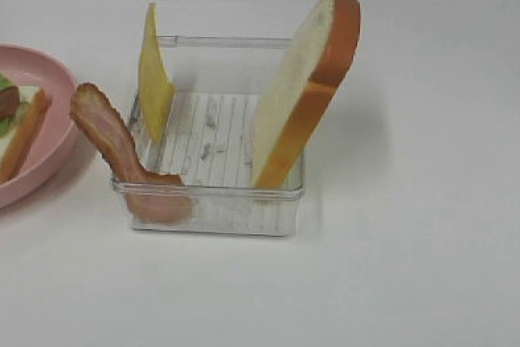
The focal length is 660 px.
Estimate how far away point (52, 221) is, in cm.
49.6
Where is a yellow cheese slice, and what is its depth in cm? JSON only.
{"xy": [155, 85], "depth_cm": 54.1}
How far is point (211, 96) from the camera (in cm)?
58.9
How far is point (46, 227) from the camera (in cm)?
49.2
